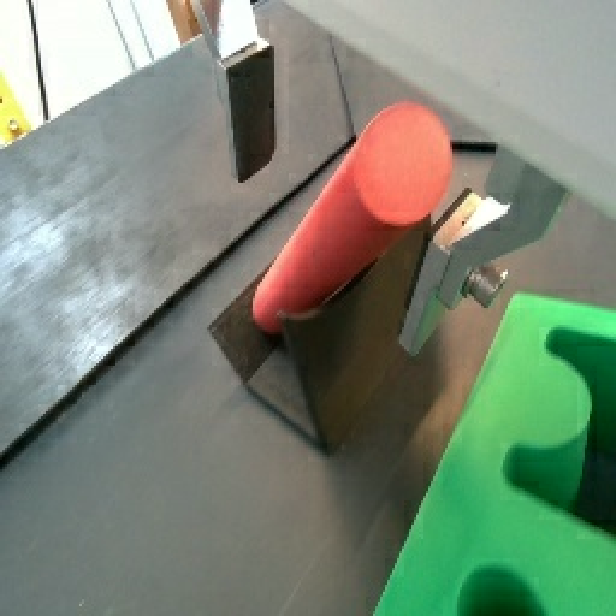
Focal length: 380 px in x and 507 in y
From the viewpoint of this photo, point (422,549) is 0.116m away.
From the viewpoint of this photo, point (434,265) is 0.111m away.
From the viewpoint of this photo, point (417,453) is 0.194m away.
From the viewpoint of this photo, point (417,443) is 0.198m away.
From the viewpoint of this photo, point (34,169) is 0.371m away.
